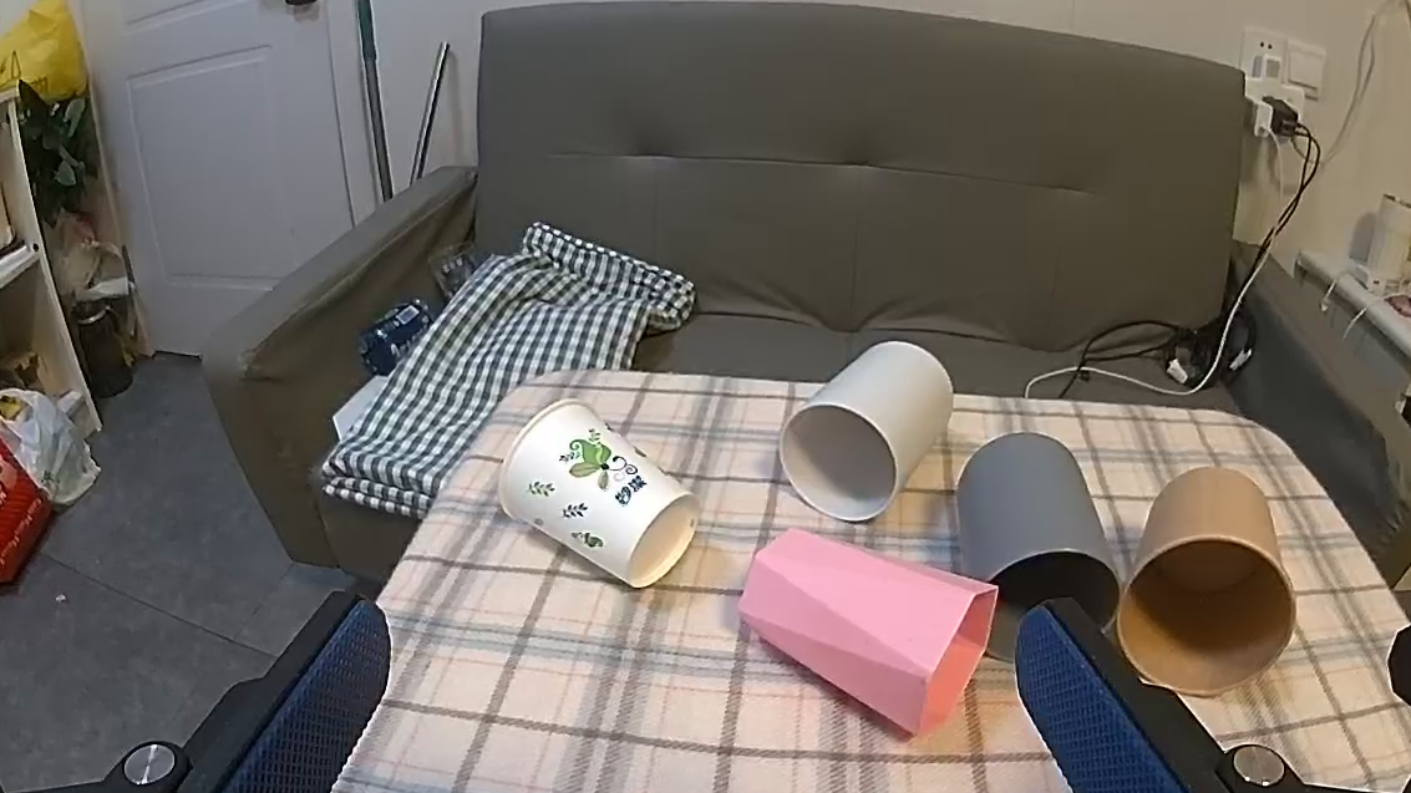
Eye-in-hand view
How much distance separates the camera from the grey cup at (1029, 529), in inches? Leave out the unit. 12.0
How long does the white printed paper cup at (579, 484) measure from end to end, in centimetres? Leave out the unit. 9.9
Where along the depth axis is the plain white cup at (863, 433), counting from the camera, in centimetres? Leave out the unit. 41.6
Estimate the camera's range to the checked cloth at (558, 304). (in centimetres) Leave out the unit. 98.4
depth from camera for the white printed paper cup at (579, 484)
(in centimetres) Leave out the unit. 35.1
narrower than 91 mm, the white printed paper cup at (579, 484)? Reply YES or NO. YES.
